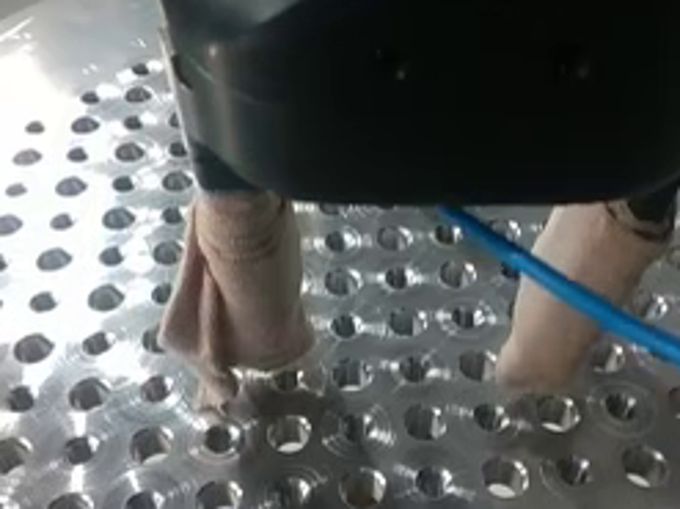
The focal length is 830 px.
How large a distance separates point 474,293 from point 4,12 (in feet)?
0.673

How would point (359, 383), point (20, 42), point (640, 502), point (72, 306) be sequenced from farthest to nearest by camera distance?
1. point (20, 42)
2. point (72, 306)
3. point (359, 383)
4. point (640, 502)

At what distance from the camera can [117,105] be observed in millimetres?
261

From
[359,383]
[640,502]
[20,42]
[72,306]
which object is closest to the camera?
[640,502]

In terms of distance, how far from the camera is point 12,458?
0.173m

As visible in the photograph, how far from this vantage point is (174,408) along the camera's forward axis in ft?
0.589

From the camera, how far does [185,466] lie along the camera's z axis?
0.554 ft

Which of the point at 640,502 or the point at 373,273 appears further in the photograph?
the point at 373,273

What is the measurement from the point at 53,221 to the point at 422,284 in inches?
3.90

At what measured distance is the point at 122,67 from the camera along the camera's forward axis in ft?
0.904

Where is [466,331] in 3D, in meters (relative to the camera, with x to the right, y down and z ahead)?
(0.029, 0.018, 0.192)

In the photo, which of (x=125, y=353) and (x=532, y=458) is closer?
(x=532, y=458)

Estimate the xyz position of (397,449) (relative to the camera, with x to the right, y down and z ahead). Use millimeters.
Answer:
(12, 40, 170)

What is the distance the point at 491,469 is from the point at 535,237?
0.071m

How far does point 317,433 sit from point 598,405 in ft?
0.197

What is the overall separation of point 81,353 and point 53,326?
12mm

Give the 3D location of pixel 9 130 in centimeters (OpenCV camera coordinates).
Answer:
(-9.7, -3.6, 25.2)

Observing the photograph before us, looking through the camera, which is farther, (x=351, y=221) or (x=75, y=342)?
(x=351, y=221)

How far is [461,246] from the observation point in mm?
212

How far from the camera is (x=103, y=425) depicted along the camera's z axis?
17.7cm

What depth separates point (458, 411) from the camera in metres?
0.176

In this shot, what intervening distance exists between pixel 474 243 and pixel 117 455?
0.328 feet

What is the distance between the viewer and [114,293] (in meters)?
0.205
